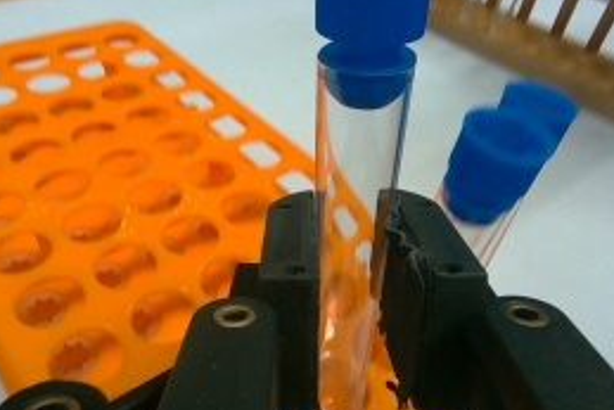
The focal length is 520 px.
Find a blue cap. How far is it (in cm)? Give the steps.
Location: (506, 145)
Endpoints: (454, 147), (527, 186)
Span in pixels = √((527 − 454)² + (186 − 147)²) = 83 px
Actual span ≈ 1.5 cm
Distance = focal length × actual span / span in pixels = 520 × 1.5 / 83 = 9.4 cm
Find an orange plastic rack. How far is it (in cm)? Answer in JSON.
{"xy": [93, 171], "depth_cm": 18.2}
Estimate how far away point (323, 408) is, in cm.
9.6
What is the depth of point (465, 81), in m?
0.366
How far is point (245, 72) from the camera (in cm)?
34.2
